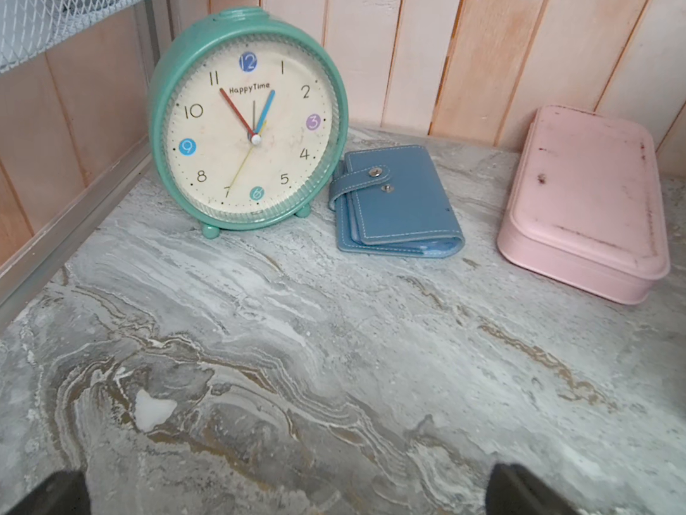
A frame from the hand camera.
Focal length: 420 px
(1) How far does the pink oblong case located at (583,200) lie from the point of view of this shot?
(A) 6 in (B) 3 in (C) 26 in (D) 12 in
Solution: (D) 12 in
(2) How far does the blue wallet located at (392,200) lie from the point of view of this shot?
(A) 40 in (B) 22 in (C) 12 in
Solution: (C) 12 in
(3) How far does the mint-green clock located at (249,121) lie from the point of view of this shot?
(A) 7 in (B) 15 in (C) 10 in (D) 5 in
Solution: (C) 10 in
(4) How far does the spot at pixel (485,298) lie from the point of view of this shot?
(A) 11 in (B) 20 in (C) 38 in
Solution: (A) 11 in
(5) How far does the spot at pixel (538,238) lie from the point of view of this shot?
(A) 66 in (B) 37 in (C) 11 in (D) 20 in
Solution: (C) 11 in
(6) How far does the spot at pixel (392,142) lie from the point of view of this shot?
(A) 9 in (B) 16 in
Solution: (B) 16 in
(7) From where this photo was taken, how far away is the spot at pixel (353,203)?
(A) 12 in (B) 8 in (C) 17 in
Solution: (A) 12 in
